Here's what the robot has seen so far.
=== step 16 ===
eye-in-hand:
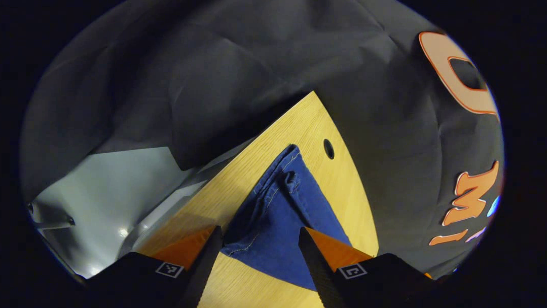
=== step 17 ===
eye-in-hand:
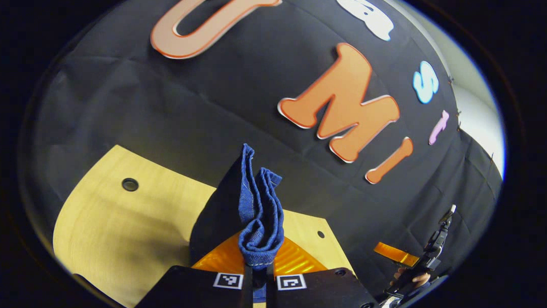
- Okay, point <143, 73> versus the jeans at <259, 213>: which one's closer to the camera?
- Comparing point <143, 73> and the jeans at <259, 213>, the smaller distance from the camera belongs to the jeans at <259, 213>.
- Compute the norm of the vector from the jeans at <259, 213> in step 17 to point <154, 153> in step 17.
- Straight-line distance, the jeans at <259, 213> in step 17 to point <154, 153> in step 17: 50.4 cm.
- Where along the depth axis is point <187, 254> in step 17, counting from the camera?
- From the lens, point <187, 254> in step 17 is about 29.4 cm away.
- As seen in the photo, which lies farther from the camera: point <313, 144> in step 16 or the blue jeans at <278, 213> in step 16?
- Seen from the camera, of point <313, 144> in step 16 and the blue jeans at <278, 213> in step 16 the further one is point <313, 144> in step 16.
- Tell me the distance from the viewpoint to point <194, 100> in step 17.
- From the lens, point <194, 100> in step 17 is about 35.7 cm away.
